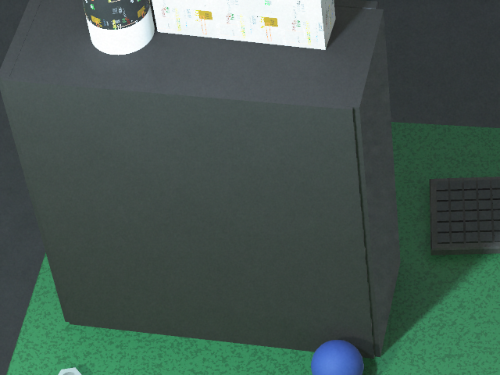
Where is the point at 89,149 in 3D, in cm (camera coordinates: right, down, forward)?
(-19.1, -4.5, 225.2)

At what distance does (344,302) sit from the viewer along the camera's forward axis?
7.767 ft

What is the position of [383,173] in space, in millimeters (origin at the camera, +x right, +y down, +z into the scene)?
(165, -17, 2327)

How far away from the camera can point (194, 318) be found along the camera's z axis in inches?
96.87

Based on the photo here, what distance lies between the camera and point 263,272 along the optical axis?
2356 millimetres

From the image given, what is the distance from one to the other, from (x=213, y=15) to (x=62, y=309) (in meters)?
0.54

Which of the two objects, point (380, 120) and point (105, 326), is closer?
point (380, 120)

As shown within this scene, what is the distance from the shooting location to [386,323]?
246.8 centimetres

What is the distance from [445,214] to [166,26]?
561mm

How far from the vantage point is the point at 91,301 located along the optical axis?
2.48 m

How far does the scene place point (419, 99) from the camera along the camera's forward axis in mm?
3725

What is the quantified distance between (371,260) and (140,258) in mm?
301

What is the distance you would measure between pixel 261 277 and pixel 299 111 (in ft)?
1.04

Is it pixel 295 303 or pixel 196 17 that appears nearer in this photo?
pixel 196 17

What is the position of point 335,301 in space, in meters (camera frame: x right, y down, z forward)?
(0.107, 0.143, 2.370)

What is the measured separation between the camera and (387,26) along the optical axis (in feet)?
12.71

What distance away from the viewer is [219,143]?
219.3cm

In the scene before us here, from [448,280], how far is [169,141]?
0.50 m

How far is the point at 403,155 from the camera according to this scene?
267.5 cm

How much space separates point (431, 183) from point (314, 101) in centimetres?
53.7

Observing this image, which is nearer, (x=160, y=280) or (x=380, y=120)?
(x=380, y=120)
